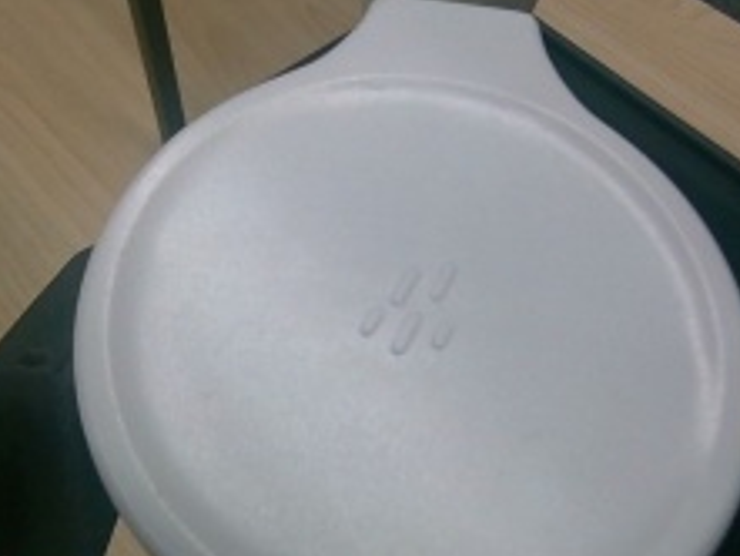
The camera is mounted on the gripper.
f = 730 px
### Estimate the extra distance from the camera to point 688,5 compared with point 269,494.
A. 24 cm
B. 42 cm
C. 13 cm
B

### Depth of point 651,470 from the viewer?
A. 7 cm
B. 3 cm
A

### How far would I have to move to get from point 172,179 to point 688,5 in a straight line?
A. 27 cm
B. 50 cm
B

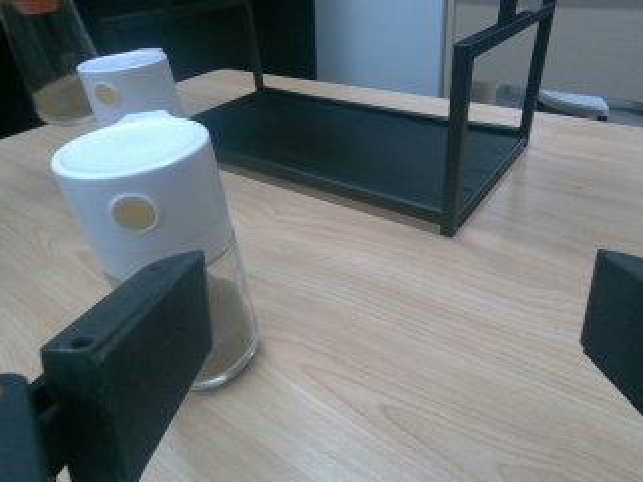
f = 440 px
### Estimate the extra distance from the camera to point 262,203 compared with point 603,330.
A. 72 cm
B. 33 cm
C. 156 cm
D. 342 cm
B

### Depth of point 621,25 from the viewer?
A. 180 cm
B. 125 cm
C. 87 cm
B

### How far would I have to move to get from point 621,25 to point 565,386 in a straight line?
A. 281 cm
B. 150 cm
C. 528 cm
B

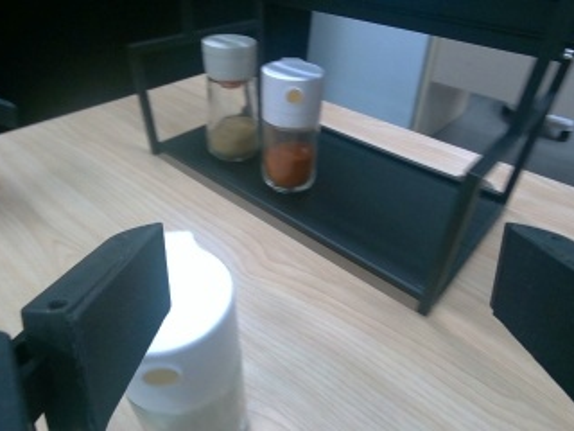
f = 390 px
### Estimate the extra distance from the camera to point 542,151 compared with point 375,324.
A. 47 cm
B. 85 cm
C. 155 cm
C

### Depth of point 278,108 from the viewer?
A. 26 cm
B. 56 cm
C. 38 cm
C

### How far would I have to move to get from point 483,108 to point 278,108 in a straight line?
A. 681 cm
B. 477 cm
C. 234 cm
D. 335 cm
C

